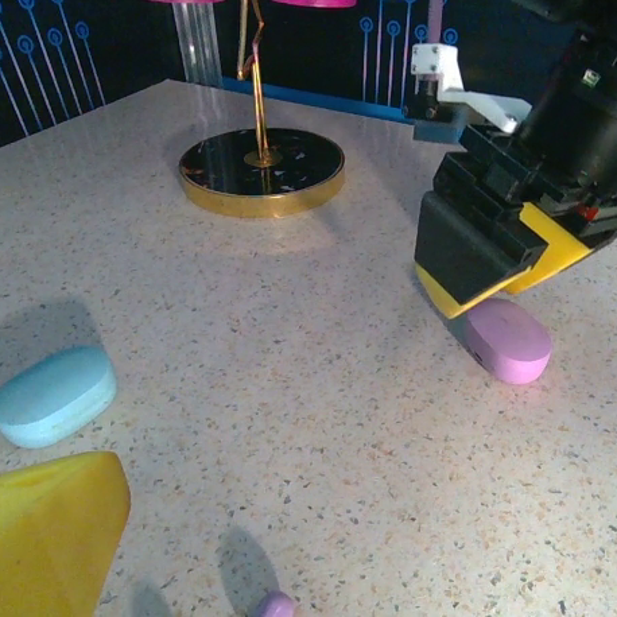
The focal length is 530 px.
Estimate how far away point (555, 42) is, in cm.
58.3
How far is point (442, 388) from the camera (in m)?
0.312
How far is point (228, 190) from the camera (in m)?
0.447
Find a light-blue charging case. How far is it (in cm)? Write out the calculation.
Pixel: (58, 395)
Edges: (35, 364), (76, 430)
Size in the image = sqrt((76 - 35)^2 + (430 - 364)^2) = 78 px
Physical size ≈ 4.2 cm
Distance = focal length * physical size / size in the image = 530 * 4.2 / 78 = 28.5 cm
